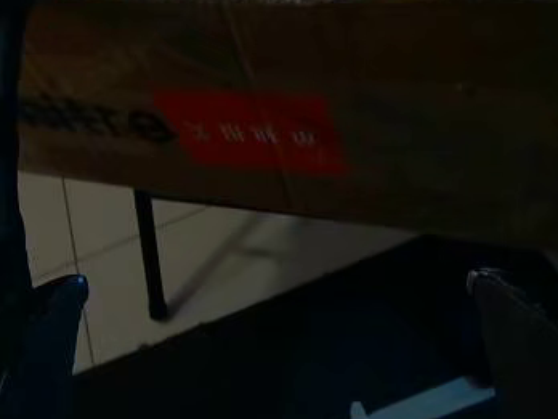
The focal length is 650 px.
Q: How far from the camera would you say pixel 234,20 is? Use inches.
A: 11.1 in
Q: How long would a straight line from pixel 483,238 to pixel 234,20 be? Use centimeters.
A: 20.2 cm
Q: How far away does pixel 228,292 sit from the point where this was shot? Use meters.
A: 0.888 m
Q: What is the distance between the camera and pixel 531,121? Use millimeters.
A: 289 mm
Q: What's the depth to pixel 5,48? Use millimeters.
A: 273 mm
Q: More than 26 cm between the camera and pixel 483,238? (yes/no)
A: yes
